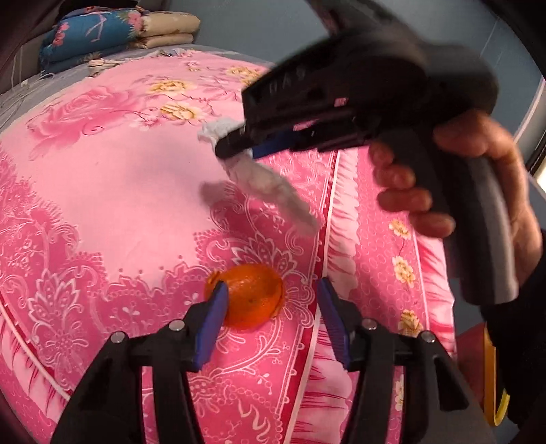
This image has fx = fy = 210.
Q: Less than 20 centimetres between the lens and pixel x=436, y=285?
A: Nope.
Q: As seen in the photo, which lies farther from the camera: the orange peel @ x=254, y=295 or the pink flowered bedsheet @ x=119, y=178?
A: The pink flowered bedsheet.
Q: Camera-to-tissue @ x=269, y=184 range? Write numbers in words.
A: Fifteen centimetres.
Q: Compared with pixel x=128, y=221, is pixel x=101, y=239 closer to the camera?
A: Yep.
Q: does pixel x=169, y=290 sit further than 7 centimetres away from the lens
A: Yep.
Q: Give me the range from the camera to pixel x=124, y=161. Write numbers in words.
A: Twenty-one centimetres.
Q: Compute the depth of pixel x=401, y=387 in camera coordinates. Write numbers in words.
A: Fifteen centimetres.
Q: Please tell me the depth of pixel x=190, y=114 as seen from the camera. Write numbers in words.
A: Thirty-two centimetres.
